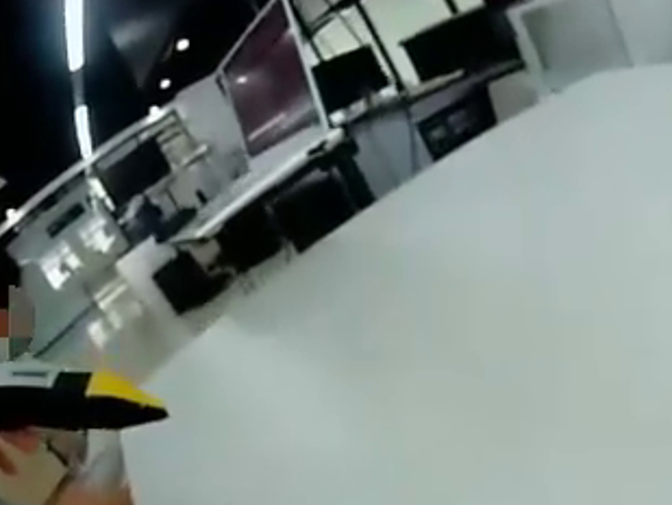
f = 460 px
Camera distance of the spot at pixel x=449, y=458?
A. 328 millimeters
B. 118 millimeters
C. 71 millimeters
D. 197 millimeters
D
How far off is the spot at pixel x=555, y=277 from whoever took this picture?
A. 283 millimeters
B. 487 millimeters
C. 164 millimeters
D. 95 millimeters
A
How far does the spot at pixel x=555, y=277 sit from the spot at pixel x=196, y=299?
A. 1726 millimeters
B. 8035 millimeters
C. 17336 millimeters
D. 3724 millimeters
D
